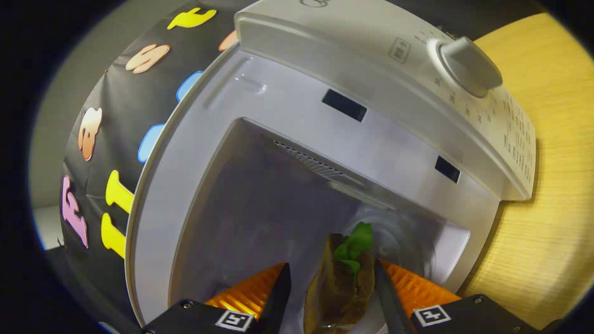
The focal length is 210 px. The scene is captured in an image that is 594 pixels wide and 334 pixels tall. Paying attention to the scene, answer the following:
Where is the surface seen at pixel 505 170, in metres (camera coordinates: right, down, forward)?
(0.122, -0.001, 0.075)

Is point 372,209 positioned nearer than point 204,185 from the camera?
No

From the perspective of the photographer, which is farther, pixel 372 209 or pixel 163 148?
pixel 372 209

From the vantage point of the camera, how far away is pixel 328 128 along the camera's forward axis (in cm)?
9.6

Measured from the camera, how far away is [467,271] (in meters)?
0.101

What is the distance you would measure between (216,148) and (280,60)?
58 millimetres

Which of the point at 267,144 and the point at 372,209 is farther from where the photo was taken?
the point at 372,209

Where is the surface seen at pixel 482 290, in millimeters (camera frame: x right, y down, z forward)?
(146, 114, 83)

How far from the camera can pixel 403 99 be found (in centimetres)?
8.0

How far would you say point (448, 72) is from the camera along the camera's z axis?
0.069 m

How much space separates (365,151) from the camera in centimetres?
9.7

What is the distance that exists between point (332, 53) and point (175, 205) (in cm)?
10.4

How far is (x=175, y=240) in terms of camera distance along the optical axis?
83 mm

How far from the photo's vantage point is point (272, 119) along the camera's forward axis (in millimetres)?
94

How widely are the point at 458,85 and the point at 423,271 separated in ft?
0.513

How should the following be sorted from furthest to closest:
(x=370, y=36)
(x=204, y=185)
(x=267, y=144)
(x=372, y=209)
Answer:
(x=372, y=209), (x=267, y=144), (x=204, y=185), (x=370, y=36)

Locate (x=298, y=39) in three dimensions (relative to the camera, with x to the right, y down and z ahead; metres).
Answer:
(-0.002, -0.064, 0.074)

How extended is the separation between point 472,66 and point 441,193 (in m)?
0.090

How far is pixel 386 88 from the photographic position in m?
0.080

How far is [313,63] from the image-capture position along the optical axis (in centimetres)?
8.5

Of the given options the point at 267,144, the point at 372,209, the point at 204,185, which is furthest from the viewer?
the point at 372,209

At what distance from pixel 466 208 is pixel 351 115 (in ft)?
0.349

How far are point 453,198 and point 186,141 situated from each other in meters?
0.155
